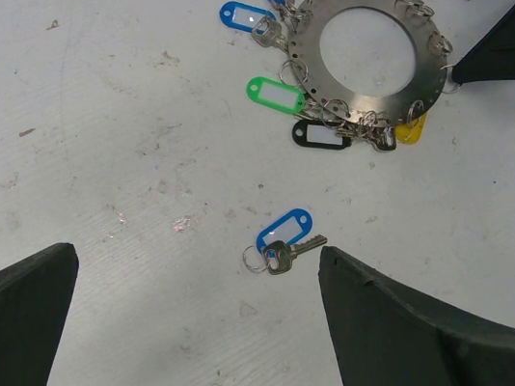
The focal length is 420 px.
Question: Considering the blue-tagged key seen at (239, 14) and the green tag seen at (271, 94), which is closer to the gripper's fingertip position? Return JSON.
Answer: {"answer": "green tag"}

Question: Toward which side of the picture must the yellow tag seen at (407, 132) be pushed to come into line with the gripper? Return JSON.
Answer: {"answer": "left"}

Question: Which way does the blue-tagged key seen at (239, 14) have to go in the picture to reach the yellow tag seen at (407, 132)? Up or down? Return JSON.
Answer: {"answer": "down"}

